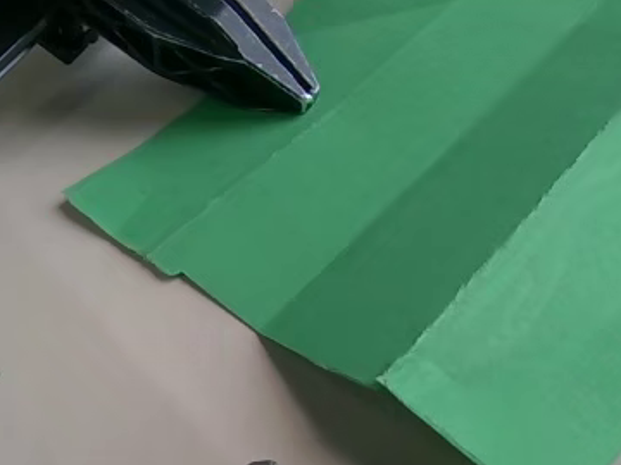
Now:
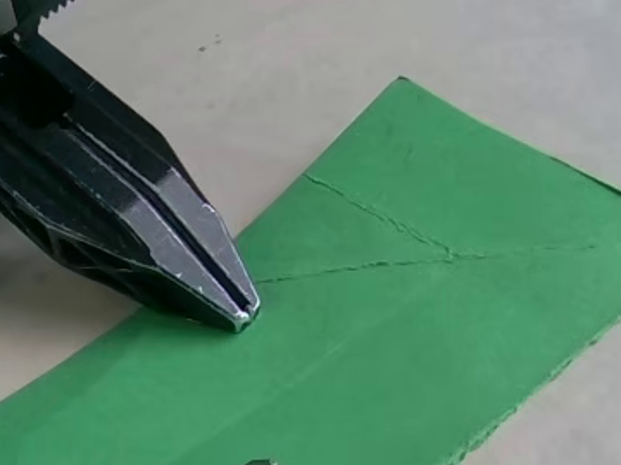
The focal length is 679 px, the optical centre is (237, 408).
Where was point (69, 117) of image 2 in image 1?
out of view
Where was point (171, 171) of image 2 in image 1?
out of view
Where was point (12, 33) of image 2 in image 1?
out of view
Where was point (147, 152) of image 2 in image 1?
out of view
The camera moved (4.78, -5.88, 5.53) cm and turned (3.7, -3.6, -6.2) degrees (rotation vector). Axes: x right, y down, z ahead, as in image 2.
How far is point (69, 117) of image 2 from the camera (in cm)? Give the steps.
Same point in image 1: out of view, so can't triangulate
Depth ≈ 13.3 cm
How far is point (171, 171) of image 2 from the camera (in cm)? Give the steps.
Same point in image 1: out of view, so can't triangulate
Depth ≈ 13.2 cm
